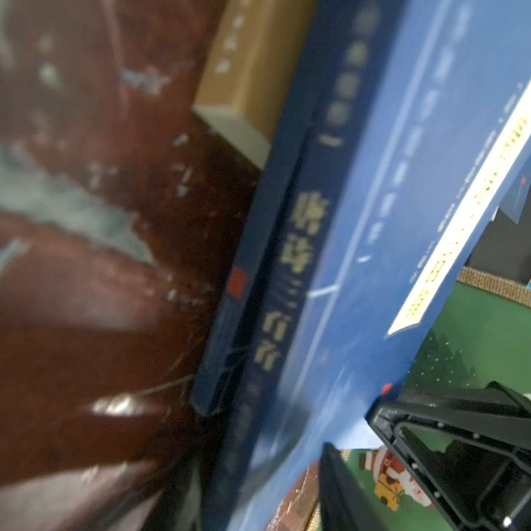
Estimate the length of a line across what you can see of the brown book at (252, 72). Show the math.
Actual size ≈ 1.7 cm
Endpoints: (208, 58), (289, 84)
Size in pixels = √((289 − 208)² + (84 − 58)²) = 85 px
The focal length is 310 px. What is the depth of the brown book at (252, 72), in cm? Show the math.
Distance = focal length × actual size ÷ size in pixels = 310 × 1.7 ÷ 85 = 6.2 cm
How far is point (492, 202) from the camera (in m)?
0.124
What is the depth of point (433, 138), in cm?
6.3
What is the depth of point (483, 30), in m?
0.056
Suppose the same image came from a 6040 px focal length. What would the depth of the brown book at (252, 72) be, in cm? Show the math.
Distance = focal length × actual size ÷ size in pixels = 6040 × 1.7 ÷ 85 = 120.8 cm
